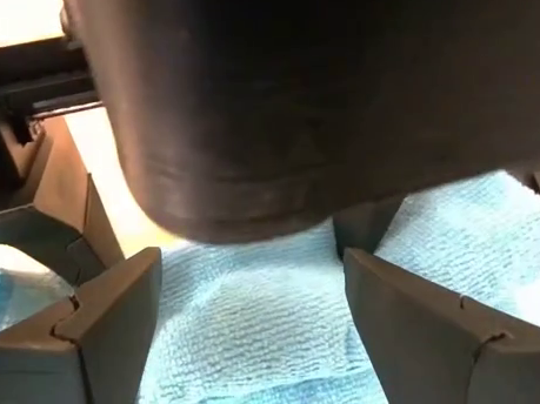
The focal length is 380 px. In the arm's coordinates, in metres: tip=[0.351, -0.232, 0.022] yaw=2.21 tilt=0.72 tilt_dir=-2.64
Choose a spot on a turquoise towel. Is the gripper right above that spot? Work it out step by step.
Turquoise towel: at (244, 310)
Where the gripper would land: (253, 263)
Error right in the image ≈ -0.004 m
Error up in the image ≈ -0.013 m
Image right, in the arm's axes = (cos(yaw), sin(yaw)) = (cos(2.21), sin(2.21)) = (-0.597, 0.803)
Image up, in the arm's axes = (-sin(yaw), cos(yaw)) = (-0.803, -0.597)
Move = error right × image right + error up × image up = -0.004 × (-0.597, 0.803) + (-0.013) × (-0.803, -0.597) = (0.013, 0.005) m
Goal = tip + move = (0.351, -0.232) + (0.013, 0.005) = (0.364, -0.227) m
Distance to move = √(0.013² + 0.005²) = 0.014 m
Lined up (within 0.02 m)? 0.014 < 0.02, so yes
